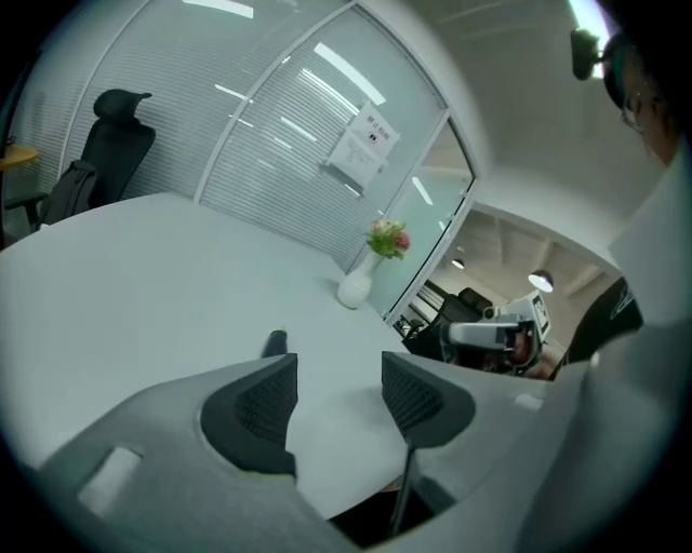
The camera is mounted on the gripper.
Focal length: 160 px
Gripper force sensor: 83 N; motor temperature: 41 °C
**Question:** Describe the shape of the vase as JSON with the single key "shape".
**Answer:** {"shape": "rounded body with a narrower neck"}

**Question:** depth from camera for pixel (x=415, y=264)
Use inches. Leave out the unit.
**Answer:** 71.2

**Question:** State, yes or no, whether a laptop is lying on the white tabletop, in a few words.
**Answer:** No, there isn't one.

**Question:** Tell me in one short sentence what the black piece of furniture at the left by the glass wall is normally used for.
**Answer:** It is normally used for sitting on.

**Question:** Pixel (x=263, y=142) vs the spot located at (x=276, y=342), which is nearer the lens?
**Answer:** spot located at (x=276, y=342)

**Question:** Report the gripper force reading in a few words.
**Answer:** 83 N

